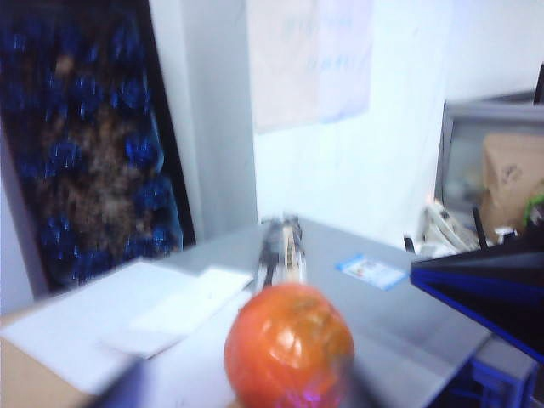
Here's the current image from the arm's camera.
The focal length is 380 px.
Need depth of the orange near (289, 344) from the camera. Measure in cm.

The orange near (289, 344) lies at roughly 20.1 centimeters from the camera.

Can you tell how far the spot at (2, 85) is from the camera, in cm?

The range from the camera to the spot at (2, 85) is 47.0 centimeters.

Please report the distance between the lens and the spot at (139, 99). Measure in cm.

Looking through the camera, the spot at (139, 99) is about 57.2 centimeters away.

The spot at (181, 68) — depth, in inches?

The range from the camera to the spot at (181, 68) is 27.7 inches.

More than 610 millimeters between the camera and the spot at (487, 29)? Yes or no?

yes

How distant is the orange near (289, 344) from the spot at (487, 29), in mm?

The real-world distance between the spot at (487, 29) and the orange near (289, 344) is approximately 1465 millimeters.

